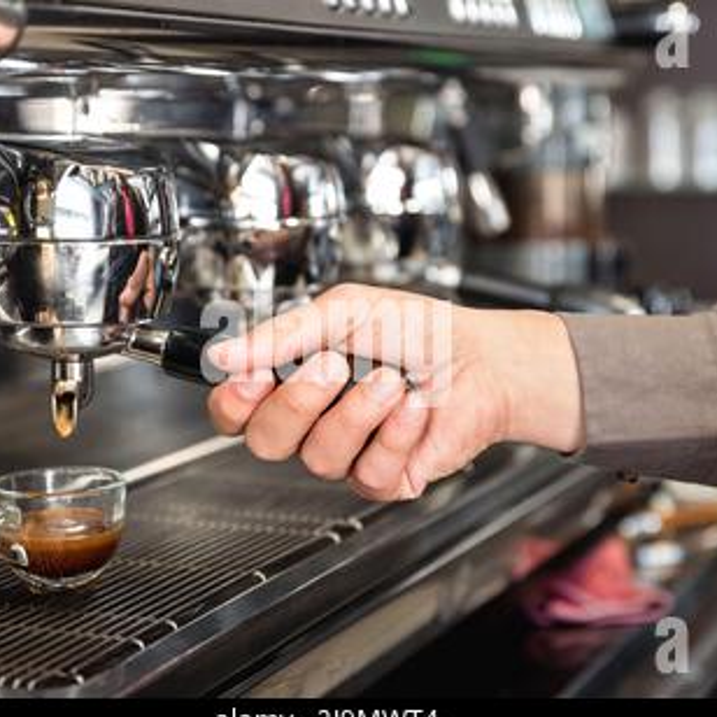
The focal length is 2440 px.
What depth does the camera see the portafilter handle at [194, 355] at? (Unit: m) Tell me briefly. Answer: The depth of the portafilter handle at [194, 355] is 1.08 metres.
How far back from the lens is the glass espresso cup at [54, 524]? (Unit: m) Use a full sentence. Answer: From the viewpoint of this photo, the glass espresso cup at [54, 524] is 1.13 metres away.
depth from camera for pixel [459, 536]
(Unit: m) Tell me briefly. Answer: Along the camera's viewing axis, pixel [459, 536] is 1.36 metres out.
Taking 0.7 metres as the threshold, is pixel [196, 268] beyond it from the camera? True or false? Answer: true
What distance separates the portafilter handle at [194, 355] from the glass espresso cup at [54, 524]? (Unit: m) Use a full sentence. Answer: The 3D distance between the portafilter handle at [194, 355] and the glass espresso cup at [54, 524] comes to 0.12 metres.
